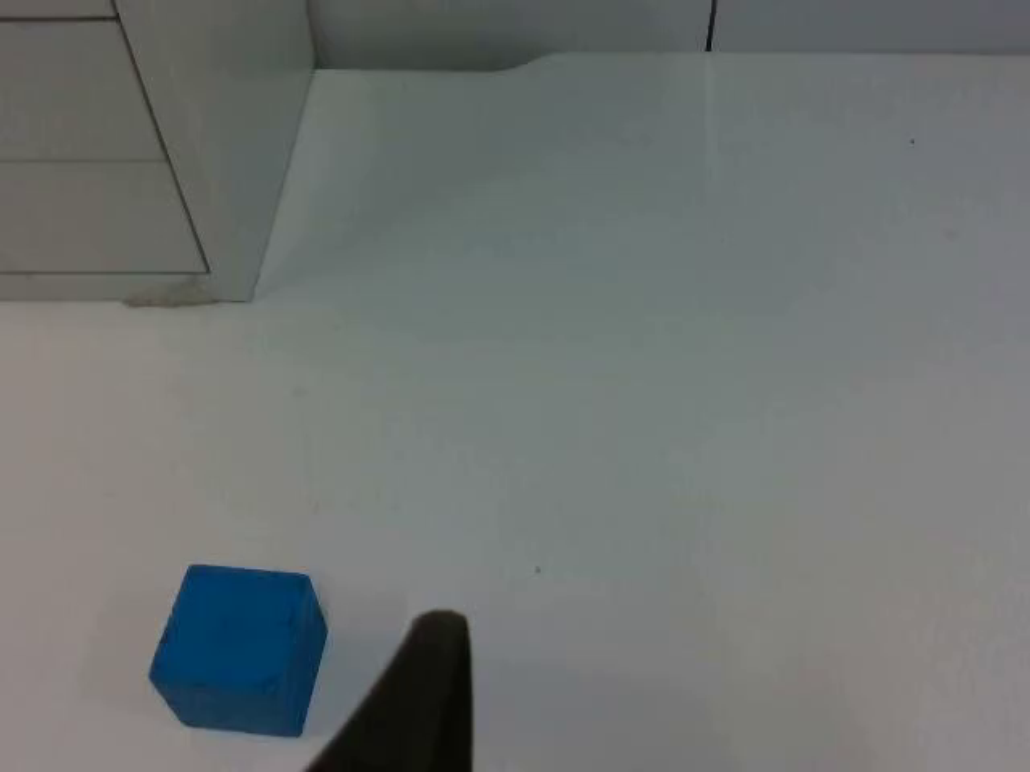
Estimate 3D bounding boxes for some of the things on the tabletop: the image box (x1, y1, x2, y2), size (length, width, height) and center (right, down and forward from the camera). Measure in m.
blue cube: [150, 565, 327, 737], [0.051, 0.049, 0.048], [-0.105, 0.108, 0.387] m

